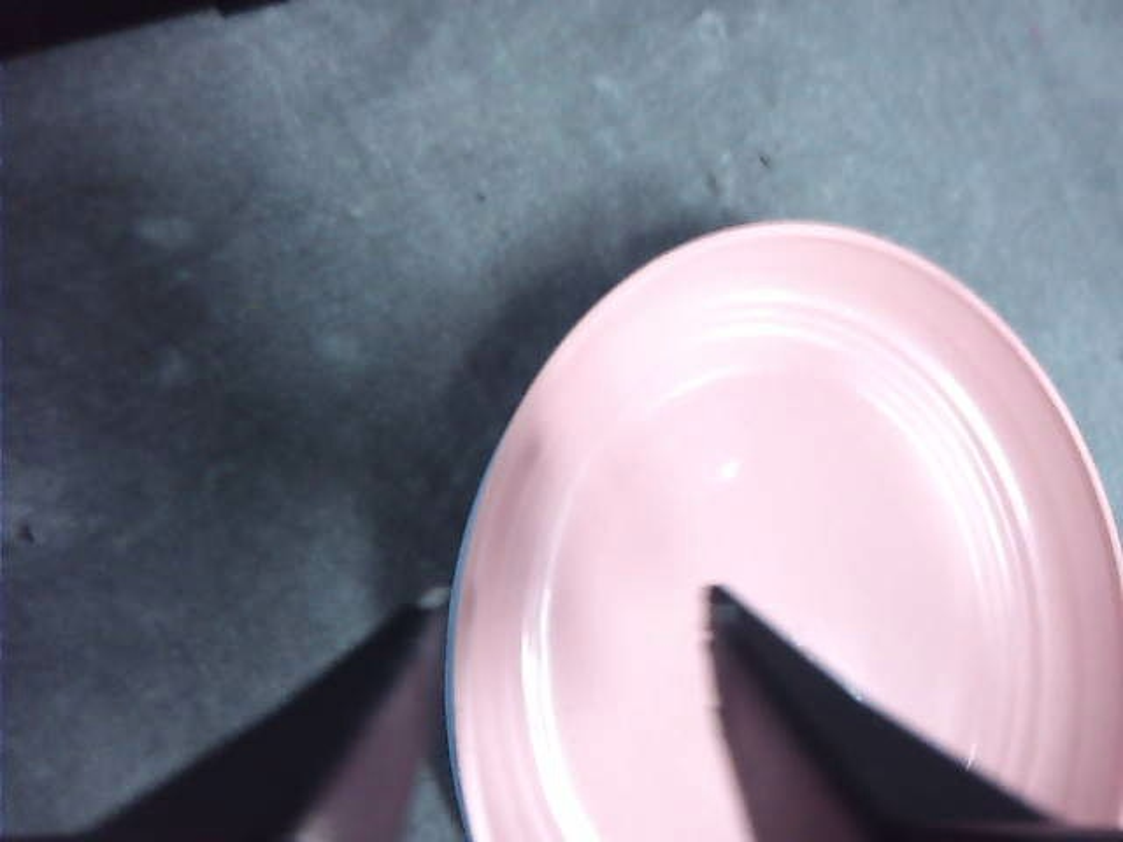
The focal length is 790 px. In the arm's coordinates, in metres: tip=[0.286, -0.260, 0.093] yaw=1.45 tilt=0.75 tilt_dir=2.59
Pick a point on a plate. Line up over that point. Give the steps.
Plate: pixel (574, 599)
Spot straight below the gripper: (497, 631)
Error right in the picture: about 0.022 m
Error up in the picture: about 0.009 m
Picture right, in the arm's axes = (cos(yaw), sin(yaw)) = (cos(1.45), sin(1.45)) = (0.121, 0.993)
Picture up, in the arm's axes = (-sin(yaw), cos(yaw)) = (-0.993, 0.121)
Move = error right * picture right + error up * picture up = 0.022 * (0.121, 0.993) + 0.009 * (-0.993, 0.121) = (-0.006, 0.023) m
Target = tip + move = (0.286, -0.260) + (-0.006, 0.023) = (0.280, -0.237) m
Length of the move = sqrt((-0.006)^2 + 0.023^2) = 0.024 m
Lined up already (within 0.02 m)? 0.024 >= 0.02, so no
